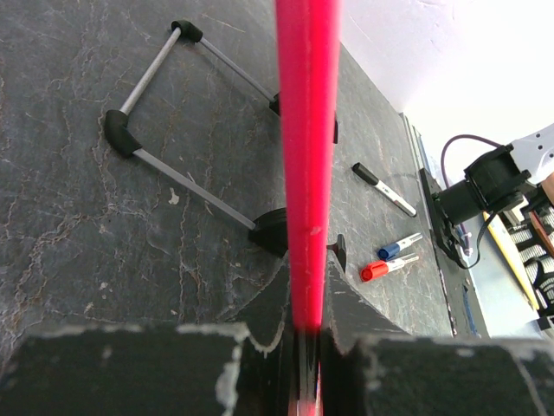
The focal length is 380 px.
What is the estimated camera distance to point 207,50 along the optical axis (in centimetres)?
31.8

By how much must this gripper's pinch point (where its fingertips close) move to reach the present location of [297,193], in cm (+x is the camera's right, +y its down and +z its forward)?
(-1.0, -2.1, -9.2)

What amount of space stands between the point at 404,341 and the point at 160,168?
19.9cm

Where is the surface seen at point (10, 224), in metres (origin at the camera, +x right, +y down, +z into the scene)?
(-0.098, 0.006, 0.149)

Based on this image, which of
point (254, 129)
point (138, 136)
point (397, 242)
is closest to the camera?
point (138, 136)

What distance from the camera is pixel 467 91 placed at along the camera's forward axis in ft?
2.567

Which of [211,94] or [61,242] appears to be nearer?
[61,242]

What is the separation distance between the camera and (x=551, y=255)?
321.2cm

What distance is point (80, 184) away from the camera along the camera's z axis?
0.177 metres

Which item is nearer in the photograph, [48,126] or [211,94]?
[48,126]

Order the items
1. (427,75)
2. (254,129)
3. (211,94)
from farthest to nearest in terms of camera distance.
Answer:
(427,75) > (254,129) > (211,94)

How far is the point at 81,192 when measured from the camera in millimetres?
175

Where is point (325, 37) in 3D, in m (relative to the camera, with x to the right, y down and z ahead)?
(0.006, -0.019, 0.042)

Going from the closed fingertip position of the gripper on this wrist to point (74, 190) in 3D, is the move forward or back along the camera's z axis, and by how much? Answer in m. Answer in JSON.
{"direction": "forward", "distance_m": 0.025}

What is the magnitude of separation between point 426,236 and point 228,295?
39.0 centimetres

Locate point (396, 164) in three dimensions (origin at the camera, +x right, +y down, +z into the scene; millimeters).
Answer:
(191, -70, 586)

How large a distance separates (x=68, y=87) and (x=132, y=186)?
5.9 centimetres

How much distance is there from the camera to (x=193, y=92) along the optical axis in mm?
274

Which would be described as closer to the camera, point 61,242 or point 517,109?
point 61,242

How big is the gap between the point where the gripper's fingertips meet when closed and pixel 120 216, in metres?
0.093

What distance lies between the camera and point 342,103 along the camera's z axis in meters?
0.529

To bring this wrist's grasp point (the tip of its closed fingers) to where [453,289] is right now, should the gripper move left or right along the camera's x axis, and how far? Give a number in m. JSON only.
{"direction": "right", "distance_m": 0.229}

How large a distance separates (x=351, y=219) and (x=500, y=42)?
60.9 centimetres

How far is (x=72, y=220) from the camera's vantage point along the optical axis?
0.166 meters

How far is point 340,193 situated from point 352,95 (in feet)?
0.911

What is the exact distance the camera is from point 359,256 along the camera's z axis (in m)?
0.340

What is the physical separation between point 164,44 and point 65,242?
0.175 m
